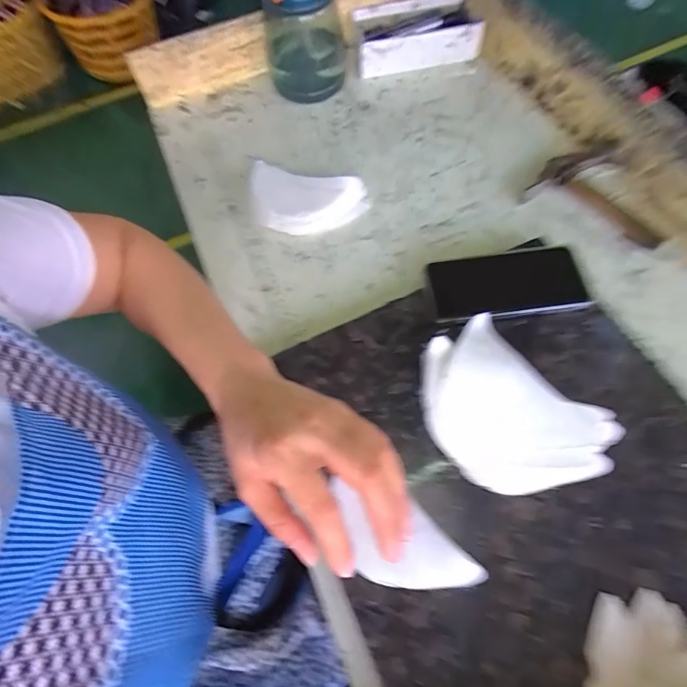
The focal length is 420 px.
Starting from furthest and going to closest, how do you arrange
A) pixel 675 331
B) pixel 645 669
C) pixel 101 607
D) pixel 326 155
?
pixel 326 155
pixel 675 331
pixel 645 669
pixel 101 607

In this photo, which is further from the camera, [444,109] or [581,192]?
[444,109]

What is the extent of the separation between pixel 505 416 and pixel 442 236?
0.829 ft

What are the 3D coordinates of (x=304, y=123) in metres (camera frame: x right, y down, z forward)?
(-0.059, -0.330, 0.633)

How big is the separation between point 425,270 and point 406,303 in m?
0.049

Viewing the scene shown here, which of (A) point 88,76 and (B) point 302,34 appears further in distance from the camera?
(A) point 88,76

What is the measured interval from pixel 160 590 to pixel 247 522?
6.36 inches

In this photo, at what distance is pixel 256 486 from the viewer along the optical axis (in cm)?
26.3

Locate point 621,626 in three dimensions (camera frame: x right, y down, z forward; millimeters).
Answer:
(206, 209, 312)

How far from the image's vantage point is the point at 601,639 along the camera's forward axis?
312 millimetres

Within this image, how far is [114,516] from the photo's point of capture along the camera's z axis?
24.3 cm

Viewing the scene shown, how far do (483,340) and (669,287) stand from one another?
0.246 m

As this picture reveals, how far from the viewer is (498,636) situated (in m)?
0.318

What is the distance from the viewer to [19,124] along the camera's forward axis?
6.202ft

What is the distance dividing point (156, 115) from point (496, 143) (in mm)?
501

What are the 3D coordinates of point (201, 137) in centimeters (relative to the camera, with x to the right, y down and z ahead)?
(-20.9, -30.2, 61.9)

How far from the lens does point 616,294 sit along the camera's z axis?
47.0 centimetres

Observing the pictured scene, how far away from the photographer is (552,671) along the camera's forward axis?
0.306 metres

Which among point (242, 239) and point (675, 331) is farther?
point (242, 239)

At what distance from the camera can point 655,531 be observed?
1.129 feet

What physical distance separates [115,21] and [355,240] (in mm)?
1936

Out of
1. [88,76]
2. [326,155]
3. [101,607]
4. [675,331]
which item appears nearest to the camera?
[101,607]

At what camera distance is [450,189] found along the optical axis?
21.33 inches
